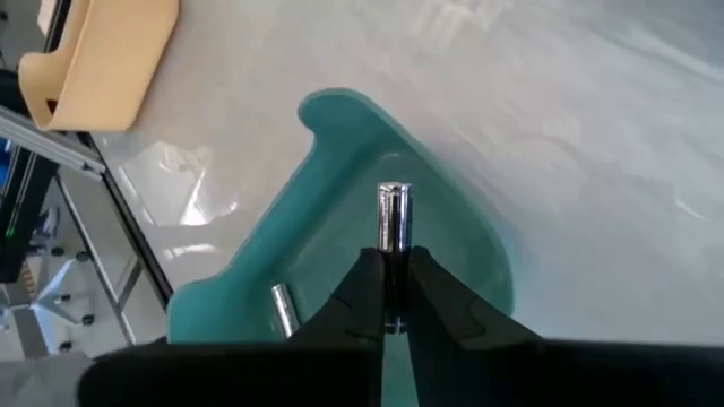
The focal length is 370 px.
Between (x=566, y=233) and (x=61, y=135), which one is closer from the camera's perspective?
(x=566, y=233)

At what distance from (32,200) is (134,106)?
0.260 meters

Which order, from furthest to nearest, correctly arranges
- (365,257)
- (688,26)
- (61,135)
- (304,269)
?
1. (61,135)
2. (304,269)
3. (688,26)
4. (365,257)

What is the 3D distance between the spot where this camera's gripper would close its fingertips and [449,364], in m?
0.045

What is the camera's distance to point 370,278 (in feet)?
0.264

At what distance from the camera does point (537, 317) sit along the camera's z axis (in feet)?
0.471

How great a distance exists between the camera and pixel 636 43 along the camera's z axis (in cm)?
12.8

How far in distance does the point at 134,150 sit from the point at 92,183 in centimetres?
9.3

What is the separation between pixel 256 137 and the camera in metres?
0.239

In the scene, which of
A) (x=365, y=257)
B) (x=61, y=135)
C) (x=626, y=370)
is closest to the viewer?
(x=626, y=370)

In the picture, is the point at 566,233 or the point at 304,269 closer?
the point at 566,233

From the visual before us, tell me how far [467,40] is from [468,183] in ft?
0.208

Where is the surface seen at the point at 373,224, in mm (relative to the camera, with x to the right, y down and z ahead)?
(6, 11, 185)

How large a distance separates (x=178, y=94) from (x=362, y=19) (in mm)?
178

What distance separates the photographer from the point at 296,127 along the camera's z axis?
21.9cm

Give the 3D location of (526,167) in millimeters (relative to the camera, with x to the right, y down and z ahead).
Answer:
(67, -14, 147)

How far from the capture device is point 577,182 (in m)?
0.137

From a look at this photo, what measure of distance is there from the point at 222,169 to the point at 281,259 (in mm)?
91

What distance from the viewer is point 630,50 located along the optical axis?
12.8cm

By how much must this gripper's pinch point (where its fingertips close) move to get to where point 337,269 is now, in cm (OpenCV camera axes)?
(-2.3, 1.8, 8.8)

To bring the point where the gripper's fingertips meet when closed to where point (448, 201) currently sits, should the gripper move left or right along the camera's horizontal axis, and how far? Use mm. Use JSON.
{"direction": "right", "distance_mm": 28}

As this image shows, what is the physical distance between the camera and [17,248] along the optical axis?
1.532ft

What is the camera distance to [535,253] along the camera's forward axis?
14.5 cm

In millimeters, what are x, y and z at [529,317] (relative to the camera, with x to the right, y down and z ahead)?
(67, 46, 145)

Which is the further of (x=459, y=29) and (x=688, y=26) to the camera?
(x=459, y=29)

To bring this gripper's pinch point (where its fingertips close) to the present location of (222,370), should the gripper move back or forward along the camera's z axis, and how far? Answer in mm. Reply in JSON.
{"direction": "back", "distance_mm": 75}

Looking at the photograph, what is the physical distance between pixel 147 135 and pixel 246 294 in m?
0.199
